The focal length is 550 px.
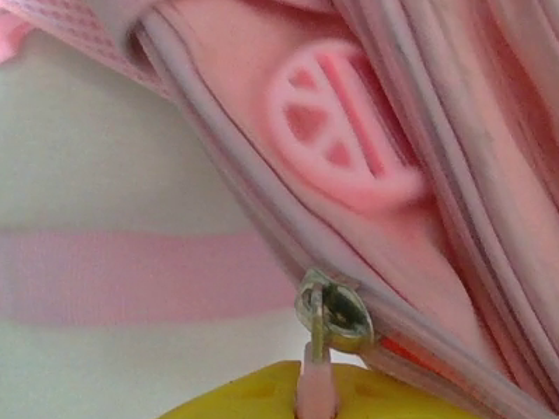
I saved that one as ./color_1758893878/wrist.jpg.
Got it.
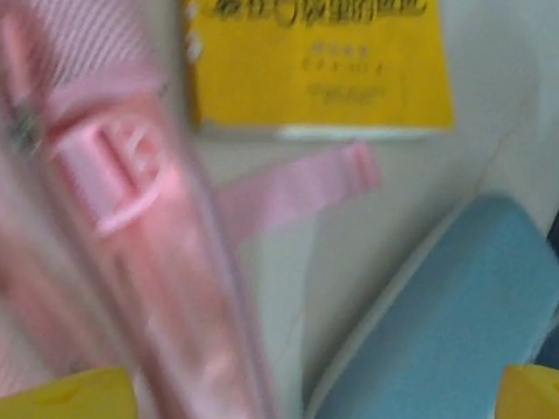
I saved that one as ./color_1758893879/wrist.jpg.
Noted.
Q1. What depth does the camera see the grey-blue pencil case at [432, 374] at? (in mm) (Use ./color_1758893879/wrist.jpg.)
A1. 246 mm

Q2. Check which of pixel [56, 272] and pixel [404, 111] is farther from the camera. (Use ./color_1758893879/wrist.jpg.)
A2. pixel [404, 111]

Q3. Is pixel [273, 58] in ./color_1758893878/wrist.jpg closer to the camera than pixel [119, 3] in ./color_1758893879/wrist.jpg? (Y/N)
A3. Y

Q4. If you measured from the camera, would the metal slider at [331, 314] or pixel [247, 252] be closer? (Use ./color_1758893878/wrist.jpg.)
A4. the metal slider at [331, 314]

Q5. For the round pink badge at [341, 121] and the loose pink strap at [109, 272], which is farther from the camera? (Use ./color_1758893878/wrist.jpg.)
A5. the loose pink strap

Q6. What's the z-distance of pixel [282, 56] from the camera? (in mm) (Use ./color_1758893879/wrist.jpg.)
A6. 251 mm

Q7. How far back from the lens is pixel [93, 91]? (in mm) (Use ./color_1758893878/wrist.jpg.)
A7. 183 mm

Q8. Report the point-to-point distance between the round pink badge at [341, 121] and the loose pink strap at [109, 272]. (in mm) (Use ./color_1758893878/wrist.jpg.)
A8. 120 mm

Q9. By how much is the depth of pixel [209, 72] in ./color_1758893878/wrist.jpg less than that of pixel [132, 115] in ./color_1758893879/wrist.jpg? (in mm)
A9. 89 mm

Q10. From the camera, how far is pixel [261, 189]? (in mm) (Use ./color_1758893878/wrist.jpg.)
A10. 83 mm

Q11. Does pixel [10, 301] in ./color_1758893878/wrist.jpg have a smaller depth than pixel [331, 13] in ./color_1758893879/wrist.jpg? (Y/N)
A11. Y

